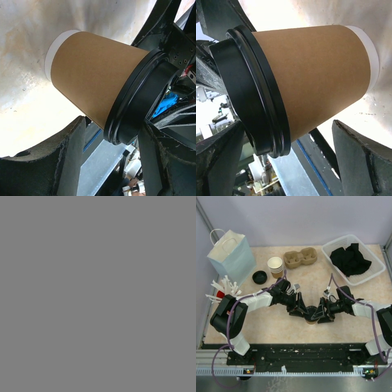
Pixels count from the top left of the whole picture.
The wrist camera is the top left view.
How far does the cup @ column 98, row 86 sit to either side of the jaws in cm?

Left by 0.9cm

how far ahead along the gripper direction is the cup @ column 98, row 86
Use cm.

0.8cm

